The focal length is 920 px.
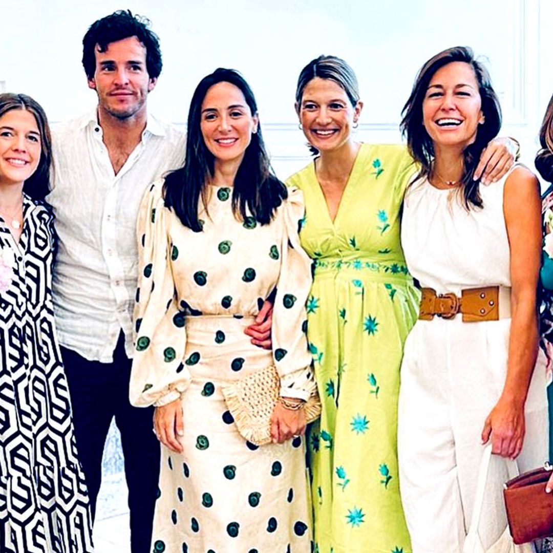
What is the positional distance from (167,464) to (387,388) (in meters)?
0.59

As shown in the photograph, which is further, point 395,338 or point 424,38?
point 424,38

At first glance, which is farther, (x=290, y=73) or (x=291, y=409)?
(x=290, y=73)

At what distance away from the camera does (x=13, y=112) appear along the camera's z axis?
229 cm

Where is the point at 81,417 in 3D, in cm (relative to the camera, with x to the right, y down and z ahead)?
(-52, 37, 243)

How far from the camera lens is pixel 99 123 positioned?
96.5 inches

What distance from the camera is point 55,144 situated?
2.44m

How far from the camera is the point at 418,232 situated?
2152mm

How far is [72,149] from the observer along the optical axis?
7.95 ft

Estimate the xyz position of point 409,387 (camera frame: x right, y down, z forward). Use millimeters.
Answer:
(314, 262, 2158)

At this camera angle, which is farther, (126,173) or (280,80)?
(280,80)

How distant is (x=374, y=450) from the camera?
221 centimetres

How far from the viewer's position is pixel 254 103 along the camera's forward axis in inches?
91.7

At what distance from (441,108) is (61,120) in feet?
6.42

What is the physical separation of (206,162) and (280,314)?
1.41 ft

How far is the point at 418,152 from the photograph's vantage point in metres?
2.22

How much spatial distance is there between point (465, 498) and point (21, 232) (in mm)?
1237

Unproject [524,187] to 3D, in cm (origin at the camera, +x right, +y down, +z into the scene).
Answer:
(54, -20, 201)

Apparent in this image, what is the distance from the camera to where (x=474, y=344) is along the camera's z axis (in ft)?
6.73

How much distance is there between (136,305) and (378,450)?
2.31 ft

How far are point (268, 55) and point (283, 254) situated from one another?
5.66ft
